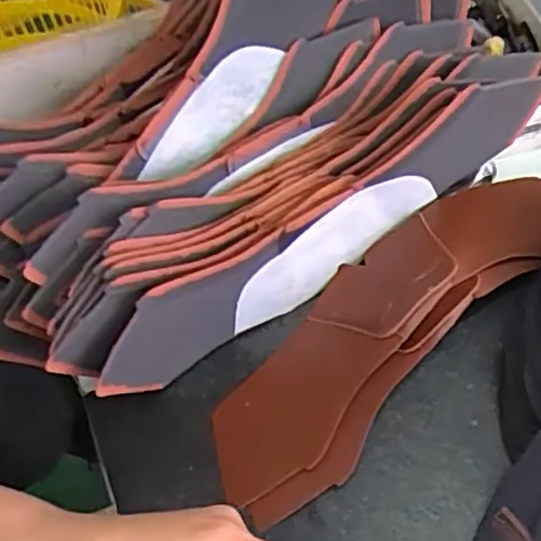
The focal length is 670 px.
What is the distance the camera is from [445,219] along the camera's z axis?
45.1 centimetres

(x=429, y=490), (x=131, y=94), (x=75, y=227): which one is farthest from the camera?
(x=131, y=94)

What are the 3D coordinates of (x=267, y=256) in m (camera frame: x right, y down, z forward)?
(0.001, -0.007, 0.414)

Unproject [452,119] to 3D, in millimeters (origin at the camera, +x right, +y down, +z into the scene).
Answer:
(113, -91, 405)

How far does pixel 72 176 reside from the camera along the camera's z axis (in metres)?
0.465

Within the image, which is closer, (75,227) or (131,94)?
(75,227)

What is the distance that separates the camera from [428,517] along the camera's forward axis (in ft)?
1.195

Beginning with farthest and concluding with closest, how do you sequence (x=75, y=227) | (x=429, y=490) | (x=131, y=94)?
1. (x=131, y=94)
2. (x=75, y=227)
3. (x=429, y=490)

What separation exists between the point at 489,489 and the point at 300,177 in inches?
8.94

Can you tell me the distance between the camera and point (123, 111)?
1.657ft

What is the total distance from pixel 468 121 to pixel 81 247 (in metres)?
0.246

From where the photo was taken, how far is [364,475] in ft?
1.257

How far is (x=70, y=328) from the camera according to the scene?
388mm

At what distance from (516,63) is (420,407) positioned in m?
0.244

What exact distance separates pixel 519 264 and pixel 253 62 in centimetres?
22.2

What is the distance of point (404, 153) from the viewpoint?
1.358ft

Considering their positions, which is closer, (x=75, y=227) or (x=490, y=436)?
(x=490, y=436)

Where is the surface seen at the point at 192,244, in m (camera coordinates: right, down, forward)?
(-0.043, -0.014, 0.417)

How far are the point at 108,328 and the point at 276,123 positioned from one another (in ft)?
0.573

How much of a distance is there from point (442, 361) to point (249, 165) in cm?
17.8

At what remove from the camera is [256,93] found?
0.471 m

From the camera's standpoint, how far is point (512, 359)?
0.400 meters
